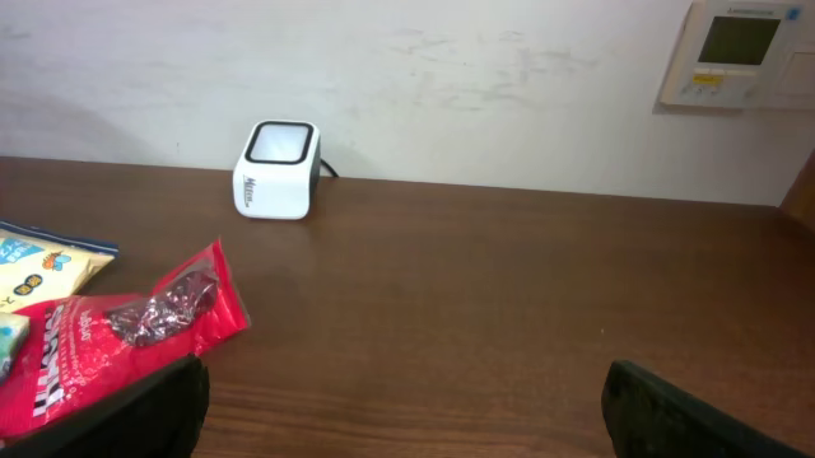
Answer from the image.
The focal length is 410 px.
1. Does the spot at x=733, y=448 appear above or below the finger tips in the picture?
below
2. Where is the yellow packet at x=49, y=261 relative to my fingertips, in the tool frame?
0.294 m left, 0.094 m down and 0.221 m forward
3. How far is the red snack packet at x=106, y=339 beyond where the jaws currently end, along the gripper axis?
0.144 m
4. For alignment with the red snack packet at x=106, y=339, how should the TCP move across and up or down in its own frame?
0.200 m left and 0.110 m down
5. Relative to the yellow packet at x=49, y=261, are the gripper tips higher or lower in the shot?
lower
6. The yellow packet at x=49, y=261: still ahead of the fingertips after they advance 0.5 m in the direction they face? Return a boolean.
false
